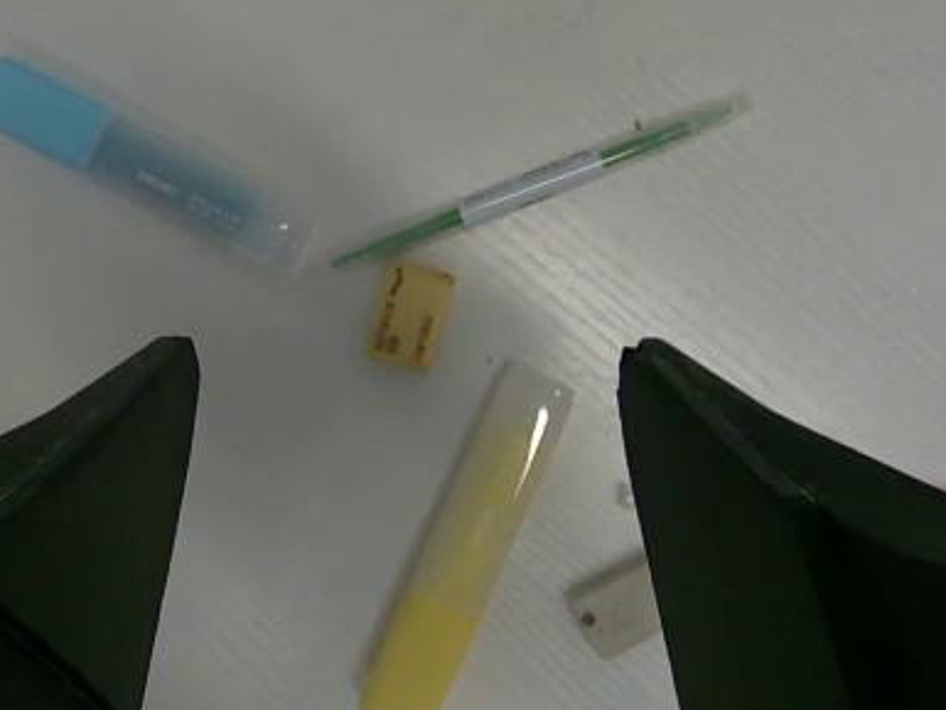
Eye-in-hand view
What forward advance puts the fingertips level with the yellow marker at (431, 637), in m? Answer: Around 0.016 m.
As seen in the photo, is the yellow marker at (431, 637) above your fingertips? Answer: No.
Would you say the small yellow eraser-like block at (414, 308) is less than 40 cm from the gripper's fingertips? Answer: Yes.
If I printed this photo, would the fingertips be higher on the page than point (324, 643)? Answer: Yes.
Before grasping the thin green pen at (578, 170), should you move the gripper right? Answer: Yes.
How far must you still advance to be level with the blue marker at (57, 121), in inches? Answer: Around 5.9 in.
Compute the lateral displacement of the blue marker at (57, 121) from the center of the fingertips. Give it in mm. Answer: Left 114 mm.
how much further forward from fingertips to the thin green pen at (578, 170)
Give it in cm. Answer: Around 13.6 cm.
